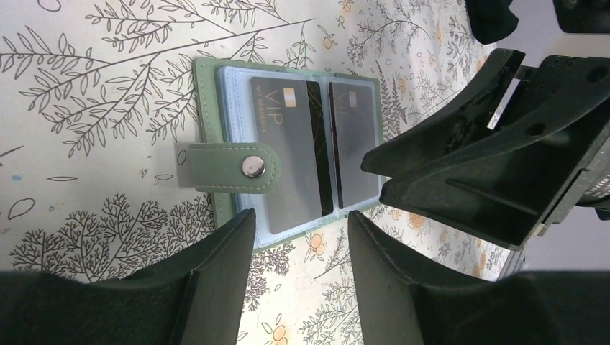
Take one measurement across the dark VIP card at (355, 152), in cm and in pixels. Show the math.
Physical size ≈ 8.5 cm
Edges: (351, 85), (358, 202)
Size in the image = √((358 − 351)² + (202 − 85)²) = 117 px
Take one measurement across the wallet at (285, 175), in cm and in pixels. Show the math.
Physical size ≈ 10.2 cm
Edges: (281, 242), (292, 69)
Size in the image = √((292 − 281)² + (242 − 69)²) = 173 px
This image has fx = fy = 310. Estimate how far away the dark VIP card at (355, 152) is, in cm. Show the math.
Distance = focal length × physical size ÷ size in the image = 310 × 8.5 ÷ 117 = 22.5 cm
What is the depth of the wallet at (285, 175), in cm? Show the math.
Distance = focal length × physical size ÷ size in the image = 310 × 10.2 ÷ 173 = 18.3 cm
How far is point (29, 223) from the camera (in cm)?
10.7
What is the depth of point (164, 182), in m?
0.14
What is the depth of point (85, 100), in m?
0.12
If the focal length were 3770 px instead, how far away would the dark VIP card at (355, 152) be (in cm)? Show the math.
Distance = focal length × physical size ÷ size in the image = 3770 × 8.5 ÷ 117 = 273.9 cm
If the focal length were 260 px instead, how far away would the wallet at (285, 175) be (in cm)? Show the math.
Distance = focal length × physical size ÷ size in the image = 260 × 10.2 ÷ 173 = 15.3 cm
